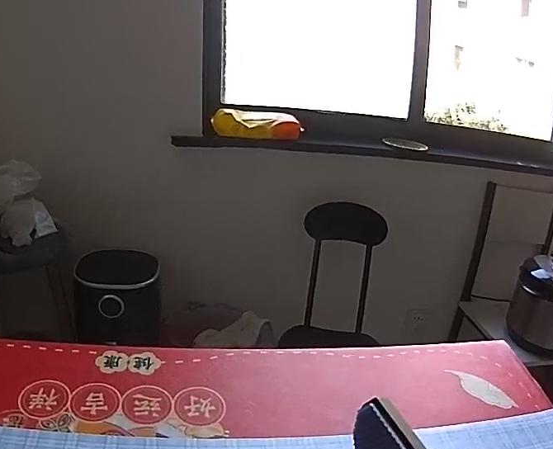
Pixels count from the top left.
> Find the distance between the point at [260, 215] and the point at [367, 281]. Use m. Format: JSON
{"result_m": 0.433}
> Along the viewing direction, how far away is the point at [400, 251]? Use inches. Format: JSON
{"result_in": 64.2}
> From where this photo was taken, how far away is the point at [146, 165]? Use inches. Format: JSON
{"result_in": 54.5}
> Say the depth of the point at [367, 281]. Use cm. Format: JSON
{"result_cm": 164.5}
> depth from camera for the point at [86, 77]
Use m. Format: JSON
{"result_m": 1.279}
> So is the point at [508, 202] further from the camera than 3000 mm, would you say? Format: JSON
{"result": false}
